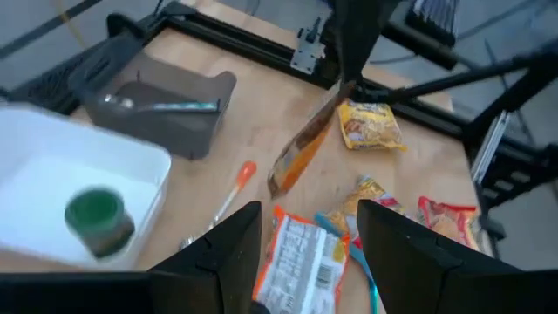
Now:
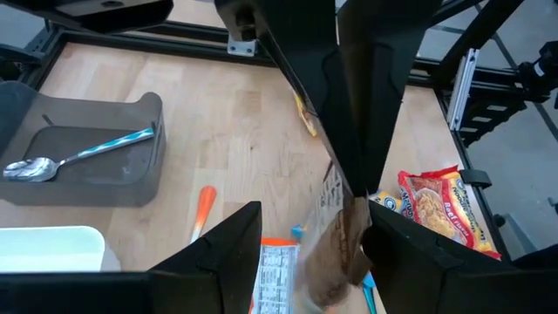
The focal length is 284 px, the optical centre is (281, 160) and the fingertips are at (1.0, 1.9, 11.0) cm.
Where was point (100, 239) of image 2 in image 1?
[167, 163]
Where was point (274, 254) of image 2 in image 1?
[298, 226]
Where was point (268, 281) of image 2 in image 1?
[290, 245]
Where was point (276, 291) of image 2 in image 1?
[294, 256]
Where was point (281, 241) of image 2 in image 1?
[305, 219]
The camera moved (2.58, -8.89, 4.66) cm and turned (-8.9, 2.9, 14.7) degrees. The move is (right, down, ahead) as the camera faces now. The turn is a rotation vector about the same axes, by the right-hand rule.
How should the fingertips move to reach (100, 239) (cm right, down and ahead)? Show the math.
Same point in image 1: (167, 163)
Lens distortion: small
Corrected for the turn = (167, 163) rotated by (8.9, -2.9, -14.7) degrees = (149, 150)
Parallax in y = 150 - 239 = -89 px
Pixels from centre = 150 - 160 = -10 px
Depth = (focal length * move down - pixels from centre * move ahead) / parallax = (284 * (-8.89) - (-10) * 4.66) / (-89) = (-2524.76 - (-46.6)) / (-89) = -2478.16 / (-89) = 27.8 cm
Right of the camera ≈ -17.9 cm
Down from the camera ≈ 7.9 cm
Offset = (right, down, depth) - fingertips = (-17.9, 7.9, 27.8) - (1.0, 1.9, 11.0) = (-18.9, 6.0, 16.8) cm
Would the fingertips close on that exact spot? no
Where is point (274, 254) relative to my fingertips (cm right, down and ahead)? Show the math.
Same point in image 1: (298, 226)
Lens distortion: small
Corrected for the turn = (298, 226) rotated by (8.9, -2.9, -14.7) degrees = (294, 177)
Parallax in y = 177 - 254 = -77 px
Pixels from centre = 177 - 160 = 17 px
Depth = (focal length * move down - pixels from centre * move ahead) / parallax = (284 * (-8.89) - 17 * 4.66) / (-77) = (-2524.76 - 79.22) / (-77) = -2603.98 / (-77) = 33.8 cm
Right of the camera = (x - centre x) * depth / focal length = (274 - 281) * 33.8 / 284 = -0.8 cm
Down from the camera = (y - centre y) * depth / focal length = (254 - 160) * 33.8 / 284 = 11.2 cm
Offset = (right, down, depth) - fingertips = (-0.8, 11.2, 33.8) - (1.0, 1.9, 11.0) = (-1.8, 9.3, 22.8) cm
Would the fingertips close on that exact spot? no
